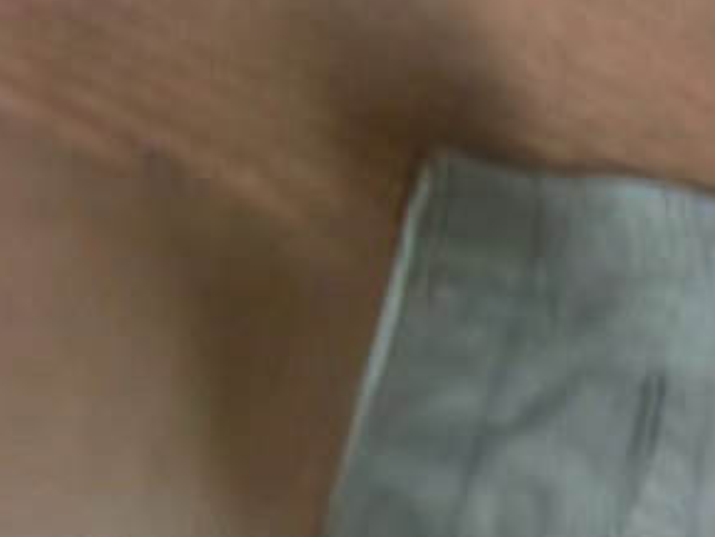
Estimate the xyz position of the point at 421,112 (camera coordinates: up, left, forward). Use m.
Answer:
(0.062, -0.027, 0.324)

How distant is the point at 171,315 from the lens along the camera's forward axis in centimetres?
28.8

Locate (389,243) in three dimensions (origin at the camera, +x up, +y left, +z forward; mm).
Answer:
(9, -13, 306)

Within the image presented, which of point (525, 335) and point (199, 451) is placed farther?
point (525, 335)

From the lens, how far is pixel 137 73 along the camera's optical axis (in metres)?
0.31

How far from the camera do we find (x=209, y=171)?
30.4 cm

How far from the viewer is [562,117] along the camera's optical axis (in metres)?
0.33

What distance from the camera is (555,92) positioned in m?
0.34

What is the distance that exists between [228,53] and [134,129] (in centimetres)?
4.5

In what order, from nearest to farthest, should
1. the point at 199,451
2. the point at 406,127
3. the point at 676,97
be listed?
the point at 199,451
the point at 406,127
the point at 676,97

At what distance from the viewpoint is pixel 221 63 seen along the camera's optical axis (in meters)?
0.32

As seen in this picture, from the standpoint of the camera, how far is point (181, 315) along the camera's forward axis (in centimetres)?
28.9

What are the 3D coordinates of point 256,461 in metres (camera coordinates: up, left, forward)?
(-0.064, 0.032, 0.278)

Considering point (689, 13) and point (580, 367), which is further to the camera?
point (689, 13)

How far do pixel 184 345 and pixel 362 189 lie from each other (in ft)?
0.28

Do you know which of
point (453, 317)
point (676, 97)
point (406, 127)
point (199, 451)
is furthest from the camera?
point (676, 97)

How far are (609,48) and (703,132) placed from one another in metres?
0.06

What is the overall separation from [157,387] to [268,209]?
0.07m

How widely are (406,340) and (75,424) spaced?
11.0cm

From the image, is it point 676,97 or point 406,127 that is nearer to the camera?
point 406,127

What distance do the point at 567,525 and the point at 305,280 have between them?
131 mm

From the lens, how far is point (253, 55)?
12.61 inches

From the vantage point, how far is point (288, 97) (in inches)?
12.49
